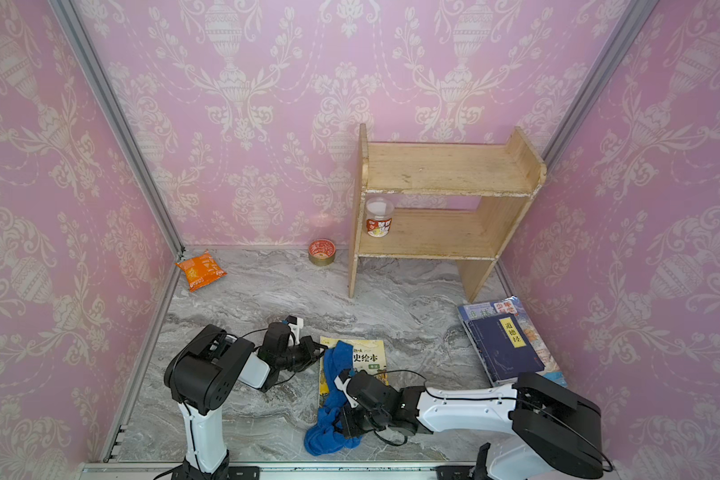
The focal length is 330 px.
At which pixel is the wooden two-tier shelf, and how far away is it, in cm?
(515, 170), 81.0 cm
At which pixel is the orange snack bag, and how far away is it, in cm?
(201, 270), 111.5 cm
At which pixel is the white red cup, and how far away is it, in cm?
(379, 210), 94.9 cm
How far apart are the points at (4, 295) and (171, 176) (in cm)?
58.8
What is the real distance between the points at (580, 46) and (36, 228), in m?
1.25
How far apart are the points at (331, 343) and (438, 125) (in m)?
0.68
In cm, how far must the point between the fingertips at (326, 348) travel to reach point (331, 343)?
2.0
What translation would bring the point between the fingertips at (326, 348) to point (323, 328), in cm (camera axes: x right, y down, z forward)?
-1.0, -5.0, 5.4
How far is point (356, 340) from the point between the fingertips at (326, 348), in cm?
9.5
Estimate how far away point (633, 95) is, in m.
0.74
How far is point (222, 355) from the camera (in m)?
0.55
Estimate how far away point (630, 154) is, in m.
0.75
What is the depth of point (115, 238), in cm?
90.4
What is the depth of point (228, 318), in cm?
104.2
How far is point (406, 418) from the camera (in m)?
0.61
